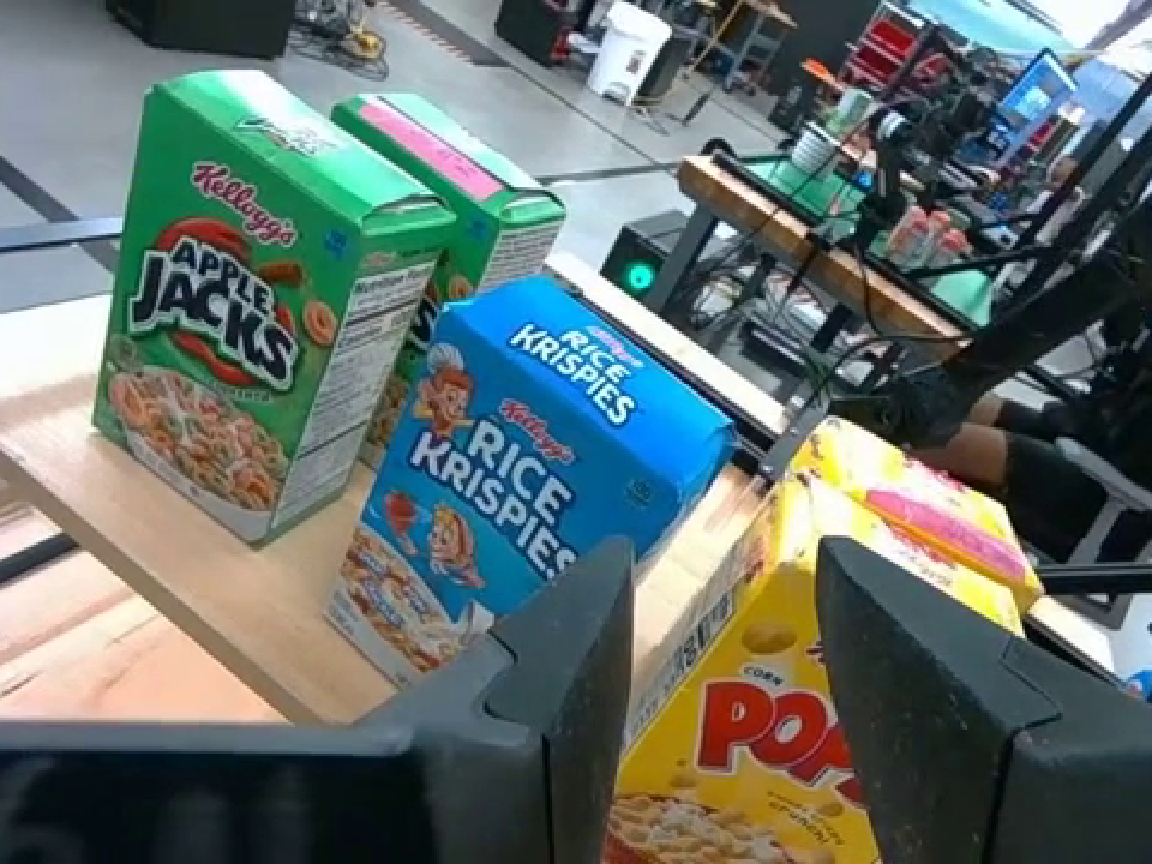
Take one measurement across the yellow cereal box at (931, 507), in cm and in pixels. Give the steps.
True size ≈ 7.2 cm
Edge pixels: (813, 435), (1034, 571)
Apparent size = sqrt((1034 - 813)^2 + (571 - 435)^2) = 259 px
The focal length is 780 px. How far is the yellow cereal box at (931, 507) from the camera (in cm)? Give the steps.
Distance = focal length * true size / apparent size = 780 * 7.2 / 259 = 21.7 cm
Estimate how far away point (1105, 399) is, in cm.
163.6
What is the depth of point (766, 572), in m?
0.18
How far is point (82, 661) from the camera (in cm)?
34.5
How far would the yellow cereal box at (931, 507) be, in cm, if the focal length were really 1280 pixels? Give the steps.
Distance = focal length * true size / apparent size = 1280 * 7.2 / 259 = 35.6 cm
